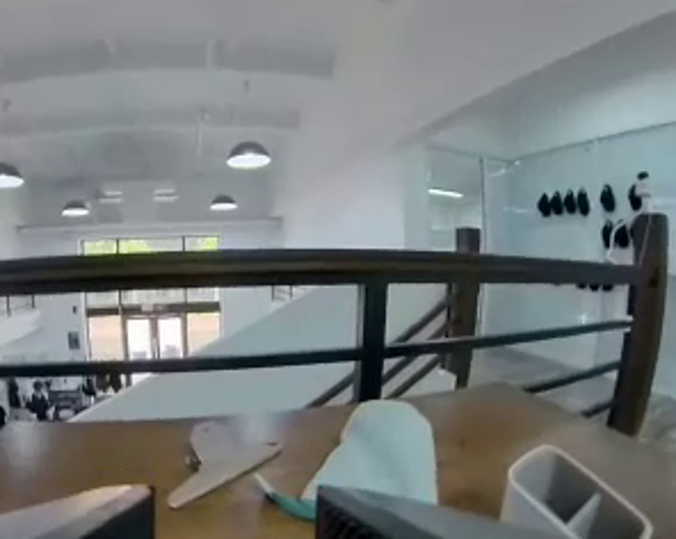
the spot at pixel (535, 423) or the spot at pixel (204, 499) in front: spot at pixel (204, 499)
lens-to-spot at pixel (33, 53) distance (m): 2.63
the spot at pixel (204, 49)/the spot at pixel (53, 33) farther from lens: spot at pixel (204, 49)
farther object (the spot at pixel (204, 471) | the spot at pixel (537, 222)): spot at pixel (537, 222)
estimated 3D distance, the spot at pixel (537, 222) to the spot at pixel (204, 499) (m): 4.56
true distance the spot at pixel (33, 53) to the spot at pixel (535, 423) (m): 5.08
